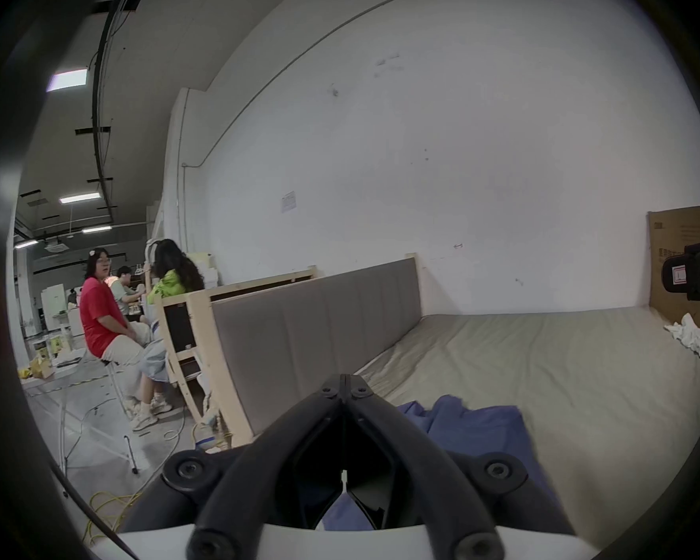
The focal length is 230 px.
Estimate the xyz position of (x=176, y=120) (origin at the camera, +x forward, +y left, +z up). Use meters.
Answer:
(2.784, 3.425, 3.162)

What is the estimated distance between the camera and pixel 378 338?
0.875m

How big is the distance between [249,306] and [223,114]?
374.5cm

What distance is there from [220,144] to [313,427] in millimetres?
4014

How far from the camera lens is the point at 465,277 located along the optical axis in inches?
45.92

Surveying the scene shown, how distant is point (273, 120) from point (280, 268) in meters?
1.627

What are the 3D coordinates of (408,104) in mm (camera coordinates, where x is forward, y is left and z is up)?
(1138, -384, 1139)

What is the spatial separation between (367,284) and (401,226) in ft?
2.165

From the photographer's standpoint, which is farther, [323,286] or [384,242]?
[384,242]

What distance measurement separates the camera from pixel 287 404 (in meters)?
0.528

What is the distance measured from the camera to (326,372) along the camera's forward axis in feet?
2.114

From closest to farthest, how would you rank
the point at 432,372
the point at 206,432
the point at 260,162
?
1. the point at 206,432
2. the point at 432,372
3. the point at 260,162

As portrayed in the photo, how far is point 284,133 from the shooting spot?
1.851 m

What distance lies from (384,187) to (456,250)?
2.005 ft

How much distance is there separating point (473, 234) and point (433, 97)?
0.902 meters

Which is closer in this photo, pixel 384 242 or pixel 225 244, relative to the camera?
pixel 384 242

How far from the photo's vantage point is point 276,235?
6.932 ft

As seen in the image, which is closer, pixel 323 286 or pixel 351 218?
pixel 323 286

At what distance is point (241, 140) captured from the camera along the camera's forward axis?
7.697 ft

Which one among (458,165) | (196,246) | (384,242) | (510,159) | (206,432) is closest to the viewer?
(206,432)

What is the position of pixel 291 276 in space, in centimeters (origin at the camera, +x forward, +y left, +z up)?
(160.9, 42.9, 2.8)

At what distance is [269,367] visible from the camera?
50.3 cm

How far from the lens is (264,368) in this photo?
0.493 m
